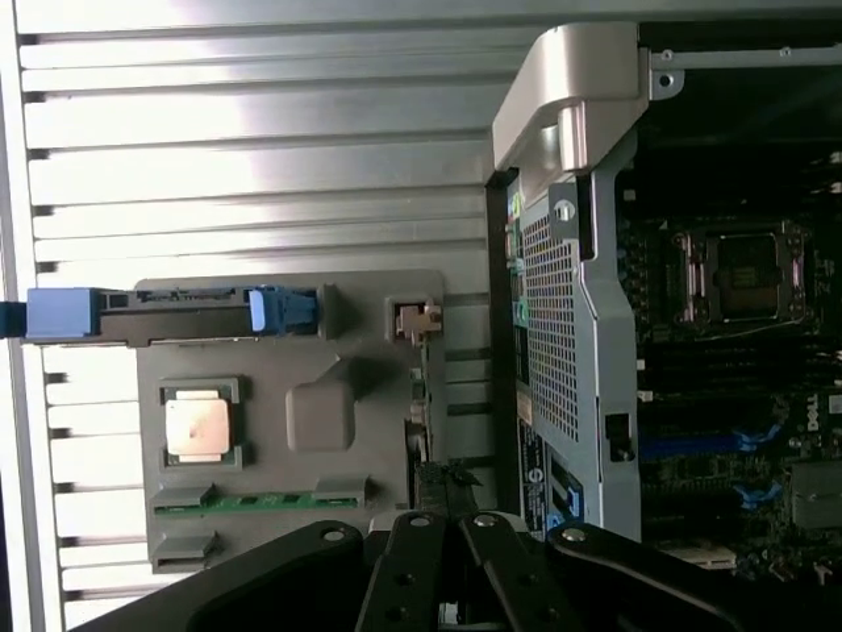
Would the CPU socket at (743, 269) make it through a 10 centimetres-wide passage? yes
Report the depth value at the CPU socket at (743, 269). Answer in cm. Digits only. 36.0
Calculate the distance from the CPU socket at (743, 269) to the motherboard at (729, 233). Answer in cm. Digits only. 2.7
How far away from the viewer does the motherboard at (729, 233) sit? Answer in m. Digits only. 0.360
